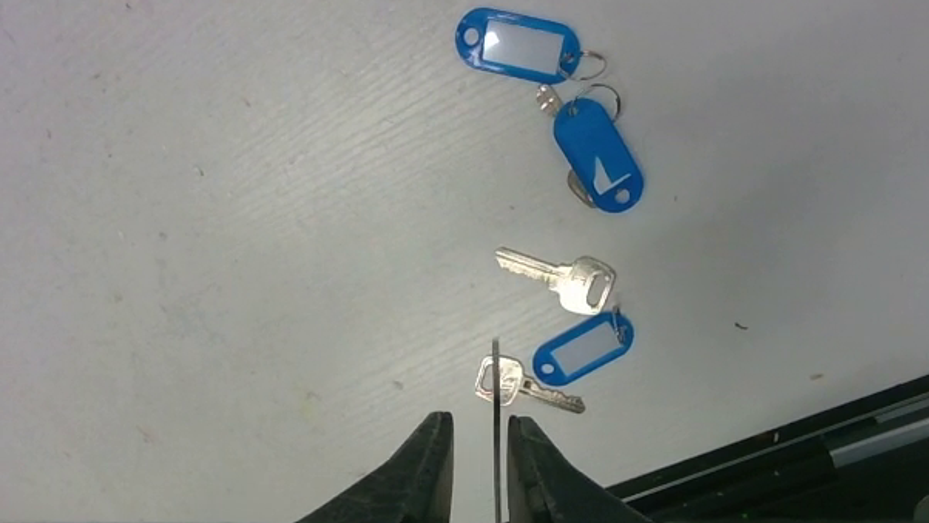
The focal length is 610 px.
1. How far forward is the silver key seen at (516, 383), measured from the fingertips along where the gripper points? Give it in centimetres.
9.1 centimetres
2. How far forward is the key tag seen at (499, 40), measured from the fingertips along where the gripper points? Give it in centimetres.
15.9 centimetres
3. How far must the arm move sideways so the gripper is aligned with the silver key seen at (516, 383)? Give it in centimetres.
1.5 centimetres to the right
